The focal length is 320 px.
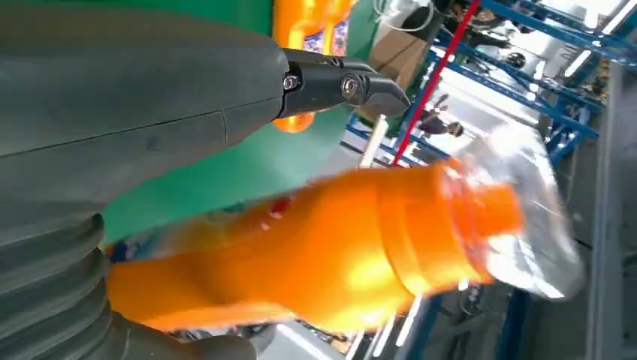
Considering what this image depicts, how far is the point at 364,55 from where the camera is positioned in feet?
2.747
